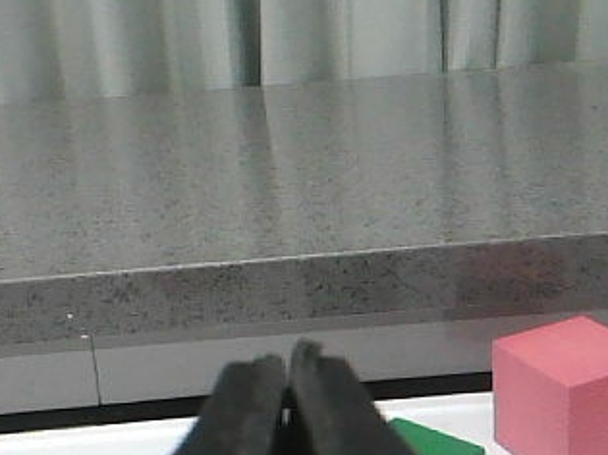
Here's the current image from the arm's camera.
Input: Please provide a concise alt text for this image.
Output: A dark gripper points toward a white surface holding a pink block and a green object, with a speckled grey ledge and pale curtains behind.
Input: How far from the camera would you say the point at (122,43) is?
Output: About 109.2cm.
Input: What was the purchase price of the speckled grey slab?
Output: The photo does not show what the slab cost, so its price cannot be determined.
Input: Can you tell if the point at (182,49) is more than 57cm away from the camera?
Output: Yep.
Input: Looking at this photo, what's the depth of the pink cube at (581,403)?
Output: About 46.0cm.
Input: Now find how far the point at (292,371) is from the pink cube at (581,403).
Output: About 36.8cm.
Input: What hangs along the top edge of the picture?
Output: Pale, pleated curtains
